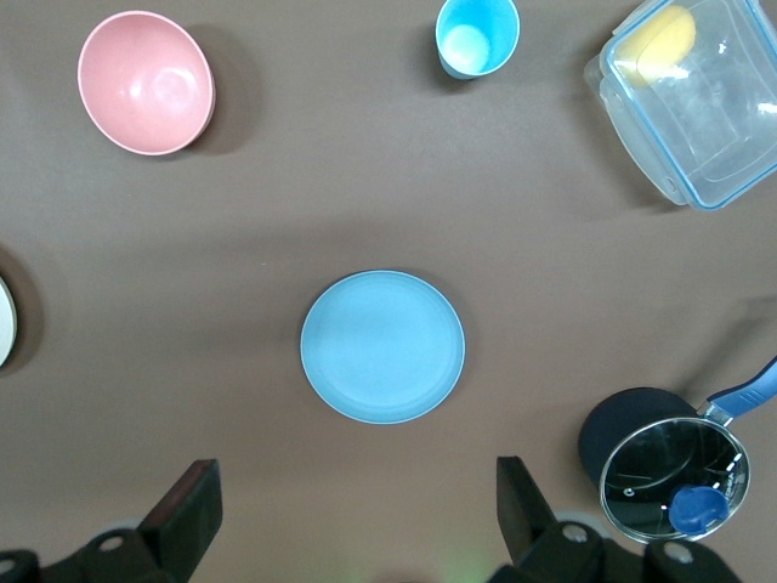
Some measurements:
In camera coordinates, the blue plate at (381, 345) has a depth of 23.2 in.
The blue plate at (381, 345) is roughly 7.9 in across.
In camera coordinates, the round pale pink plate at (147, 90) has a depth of 20.1 in.
